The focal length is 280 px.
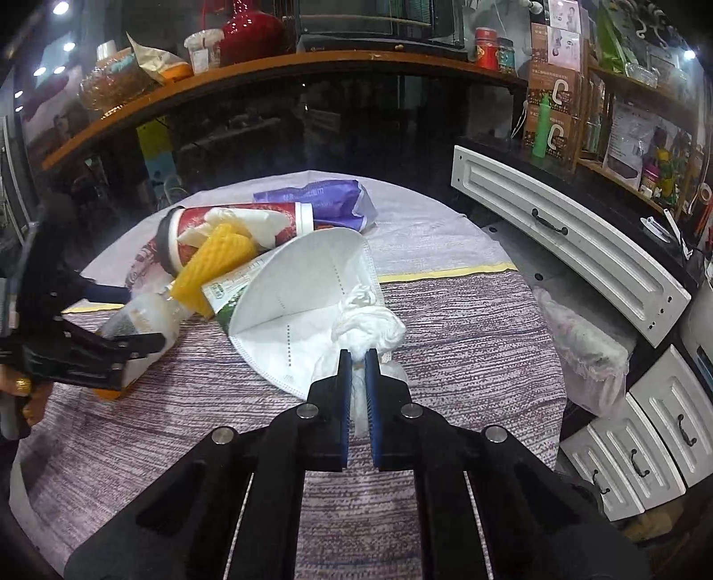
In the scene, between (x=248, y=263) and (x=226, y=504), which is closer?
(x=226, y=504)

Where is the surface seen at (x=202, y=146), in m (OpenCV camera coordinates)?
(-0.884, -0.810, 1.233)

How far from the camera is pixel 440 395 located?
182 millimetres

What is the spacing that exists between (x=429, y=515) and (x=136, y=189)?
1226mm

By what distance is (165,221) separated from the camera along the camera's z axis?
0.812ft

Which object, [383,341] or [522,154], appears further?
[522,154]

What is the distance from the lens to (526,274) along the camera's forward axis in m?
0.713

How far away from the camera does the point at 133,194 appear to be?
0.758 metres

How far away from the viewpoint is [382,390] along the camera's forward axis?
3.60 inches

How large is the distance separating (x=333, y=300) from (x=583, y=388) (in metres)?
0.678

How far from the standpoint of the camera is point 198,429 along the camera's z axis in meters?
0.165

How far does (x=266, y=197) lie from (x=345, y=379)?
0.293 metres

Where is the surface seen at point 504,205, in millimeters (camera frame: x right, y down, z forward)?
(407, -227, 653)

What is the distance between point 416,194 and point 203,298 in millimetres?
363

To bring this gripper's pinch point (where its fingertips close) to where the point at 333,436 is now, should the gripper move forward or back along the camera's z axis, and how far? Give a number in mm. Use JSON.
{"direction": "back", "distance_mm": 59}

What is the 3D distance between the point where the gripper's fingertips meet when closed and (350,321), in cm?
3.1

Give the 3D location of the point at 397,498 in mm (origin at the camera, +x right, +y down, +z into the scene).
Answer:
(25, 129, 131)

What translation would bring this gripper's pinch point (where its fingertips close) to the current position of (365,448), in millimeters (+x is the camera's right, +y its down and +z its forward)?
(5, 68, 29)

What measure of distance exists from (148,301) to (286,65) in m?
0.584

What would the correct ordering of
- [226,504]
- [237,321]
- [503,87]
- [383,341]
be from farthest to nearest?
[503,87] → [237,321] → [383,341] → [226,504]

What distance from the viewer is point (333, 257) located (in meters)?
0.199

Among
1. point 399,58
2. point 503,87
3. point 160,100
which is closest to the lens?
point 160,100

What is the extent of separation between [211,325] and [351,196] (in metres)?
0.218

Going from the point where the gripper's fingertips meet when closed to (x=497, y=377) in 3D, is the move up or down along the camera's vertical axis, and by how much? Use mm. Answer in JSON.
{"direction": "down", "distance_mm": 34}

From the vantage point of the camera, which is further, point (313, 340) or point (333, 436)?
point (313, 340)

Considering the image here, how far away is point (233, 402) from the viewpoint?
0.609ft

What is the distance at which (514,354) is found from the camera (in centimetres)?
20.0
